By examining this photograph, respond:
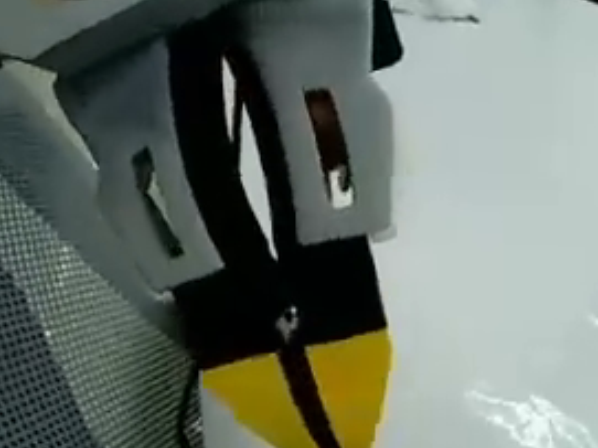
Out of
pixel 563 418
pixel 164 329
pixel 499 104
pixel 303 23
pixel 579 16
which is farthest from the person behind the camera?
pixel 579 16

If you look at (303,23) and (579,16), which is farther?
(579,16)

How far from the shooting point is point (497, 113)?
1.411 feet

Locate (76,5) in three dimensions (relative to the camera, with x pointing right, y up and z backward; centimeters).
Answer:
(-4.2, 4.0, -7.2)

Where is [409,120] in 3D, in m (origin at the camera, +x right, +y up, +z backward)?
(0.102, 0.098, -0.420)

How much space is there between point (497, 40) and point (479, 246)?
0.54 meters

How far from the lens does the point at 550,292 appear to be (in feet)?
0.78

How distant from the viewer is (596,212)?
0.963ft

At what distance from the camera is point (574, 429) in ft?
0.56

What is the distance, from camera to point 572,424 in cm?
17.1

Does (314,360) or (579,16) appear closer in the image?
(314,360)

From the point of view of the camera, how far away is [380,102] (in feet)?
0.31

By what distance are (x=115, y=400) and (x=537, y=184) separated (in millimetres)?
321

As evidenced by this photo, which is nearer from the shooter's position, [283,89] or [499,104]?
[283,89]

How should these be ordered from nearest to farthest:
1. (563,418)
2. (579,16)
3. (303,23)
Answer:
1. (303,23)
2. (563,418)
3. (579,16)

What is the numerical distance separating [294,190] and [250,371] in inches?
1.82

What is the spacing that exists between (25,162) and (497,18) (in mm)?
884

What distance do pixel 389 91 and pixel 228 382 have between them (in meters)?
0.43

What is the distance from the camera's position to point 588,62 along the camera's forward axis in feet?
1.95

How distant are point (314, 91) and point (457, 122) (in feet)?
1.17

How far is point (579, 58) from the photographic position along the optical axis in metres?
0.61

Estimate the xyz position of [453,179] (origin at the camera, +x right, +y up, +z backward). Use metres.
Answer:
(0.116, 0.034, -0.336)

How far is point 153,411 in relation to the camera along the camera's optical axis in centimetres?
19.7
